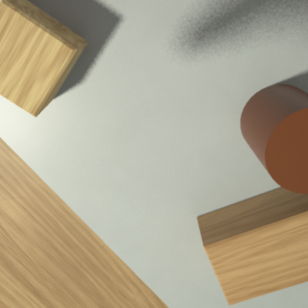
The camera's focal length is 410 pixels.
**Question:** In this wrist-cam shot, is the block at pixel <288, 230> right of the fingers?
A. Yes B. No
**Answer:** A.

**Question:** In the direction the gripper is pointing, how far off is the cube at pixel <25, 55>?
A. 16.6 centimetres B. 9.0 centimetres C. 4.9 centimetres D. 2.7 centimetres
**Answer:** B.

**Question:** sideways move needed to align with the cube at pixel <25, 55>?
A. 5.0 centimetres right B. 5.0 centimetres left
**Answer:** B.

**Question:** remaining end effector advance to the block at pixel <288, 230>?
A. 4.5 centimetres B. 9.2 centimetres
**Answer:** B.

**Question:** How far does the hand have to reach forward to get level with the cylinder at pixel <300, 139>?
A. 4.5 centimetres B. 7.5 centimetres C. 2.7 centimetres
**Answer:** B.

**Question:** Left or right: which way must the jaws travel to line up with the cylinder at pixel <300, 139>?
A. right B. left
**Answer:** A.

